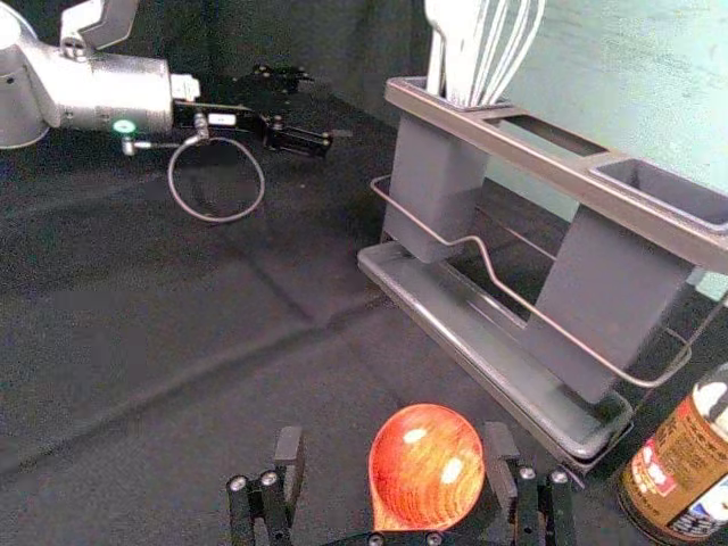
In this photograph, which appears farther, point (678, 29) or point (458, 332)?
point (678, 29)

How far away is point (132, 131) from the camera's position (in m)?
0.347

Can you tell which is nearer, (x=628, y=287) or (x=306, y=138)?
(x=628, y=287)

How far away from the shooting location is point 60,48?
30.5 cm

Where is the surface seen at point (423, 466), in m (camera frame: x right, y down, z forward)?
(0.033, 0.106, 0.244)

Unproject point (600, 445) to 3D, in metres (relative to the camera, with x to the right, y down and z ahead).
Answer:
(0.144, 0.104, 0.269)

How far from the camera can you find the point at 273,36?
76.9 centimetres

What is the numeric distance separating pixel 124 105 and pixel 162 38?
466mm

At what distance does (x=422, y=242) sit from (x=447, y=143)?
0.083m

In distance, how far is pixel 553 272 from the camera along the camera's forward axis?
0.841 feet

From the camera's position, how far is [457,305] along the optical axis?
0.363 metres

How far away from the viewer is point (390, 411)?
29.3 centimetres

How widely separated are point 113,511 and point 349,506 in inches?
4.91

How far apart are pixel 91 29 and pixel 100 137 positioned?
297 mm

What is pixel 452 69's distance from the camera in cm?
29.2

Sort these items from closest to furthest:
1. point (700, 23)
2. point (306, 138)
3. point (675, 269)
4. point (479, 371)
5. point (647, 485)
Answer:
point (675, 269), point (647, 485), point (479, 371), point (306, 138), point (700, 23)

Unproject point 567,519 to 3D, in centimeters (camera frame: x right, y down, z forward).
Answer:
(5.5, 6.6, 11.9)

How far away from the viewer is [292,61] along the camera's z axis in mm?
809

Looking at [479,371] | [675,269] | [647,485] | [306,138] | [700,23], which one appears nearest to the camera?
[675,269]

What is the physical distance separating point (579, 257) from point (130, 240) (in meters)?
0.370

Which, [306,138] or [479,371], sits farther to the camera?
[306,138]

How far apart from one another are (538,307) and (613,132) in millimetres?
621

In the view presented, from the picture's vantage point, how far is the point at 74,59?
1.018 feet
